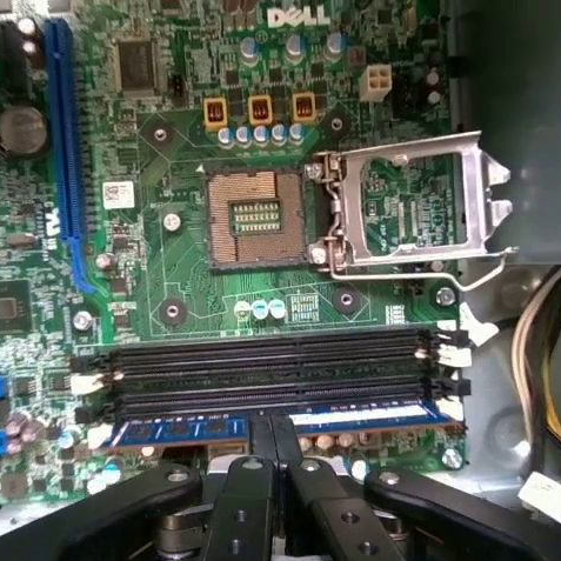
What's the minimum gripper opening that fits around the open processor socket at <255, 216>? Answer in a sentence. A gripper closing on the open processor socket at <255, 216> needs an opening of about 3.9 centimetres.
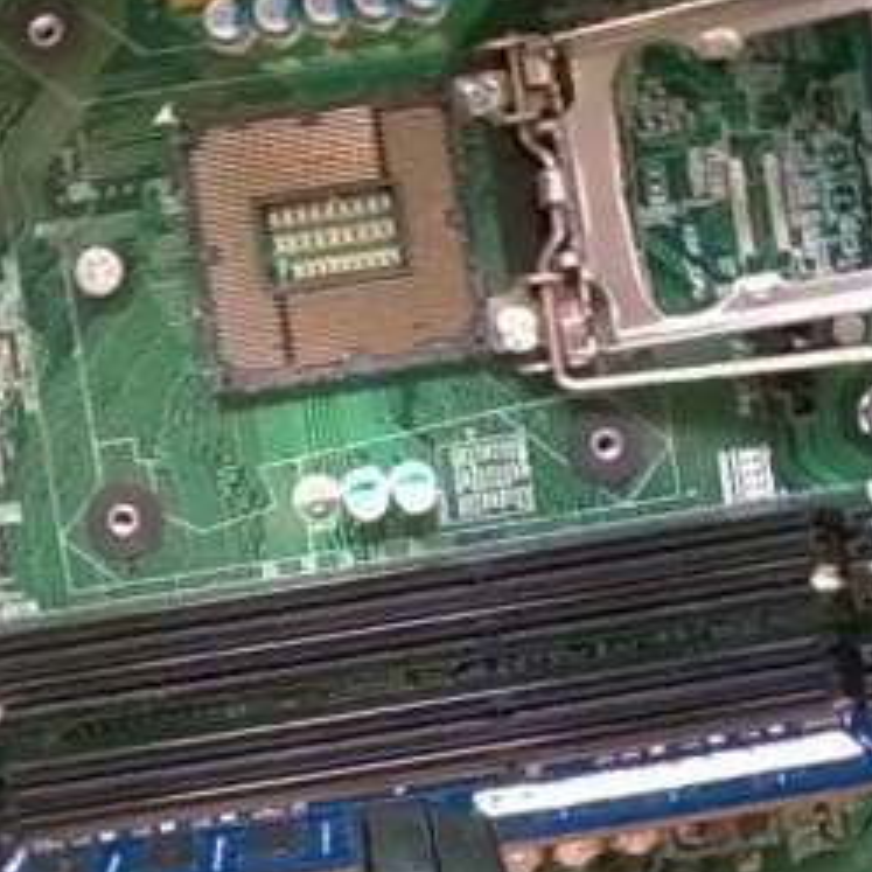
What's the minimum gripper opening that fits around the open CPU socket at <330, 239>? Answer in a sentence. A gripper closing on the open CPU socket at <330, 239> needs an opening of about 4.0 centimetres.
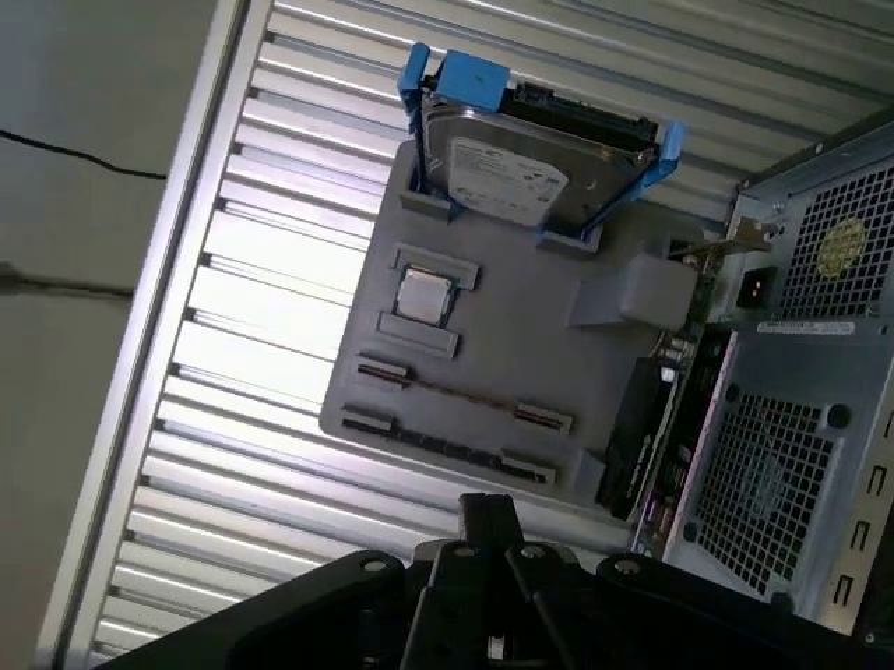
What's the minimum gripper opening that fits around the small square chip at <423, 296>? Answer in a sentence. A gripper closing on the small square chip at <423, 296> needs an opening of about 3.6 centimetres.
